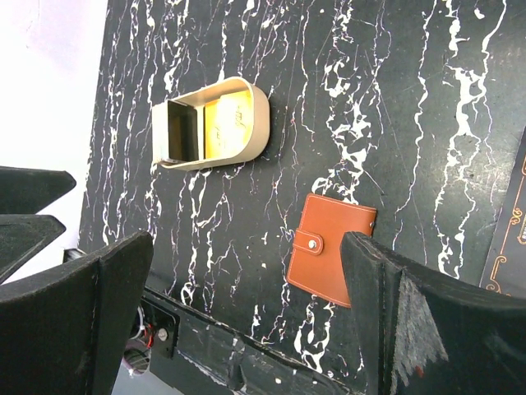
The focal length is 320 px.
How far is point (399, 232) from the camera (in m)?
0.316
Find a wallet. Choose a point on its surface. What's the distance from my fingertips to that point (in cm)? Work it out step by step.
Where the fingertips would meet: pixel (245, 237), depth ≈ 14.9 cm
Wallet: pixel (327, 218), depth ≈ 34.2 cm
Ahead = object depth − fingertip depth = 34.2 − 14.9 = 19.3 cm
Right of the fingertips ≈ 7.6 cm
Down from the fingertips ≈ 0.2 cm
Distance = √(ahead² + right² + down²) = √(19.3² + 7.6² + 0.2²) = 20.7 cm
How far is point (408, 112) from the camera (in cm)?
31.7
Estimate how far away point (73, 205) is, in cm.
72.1
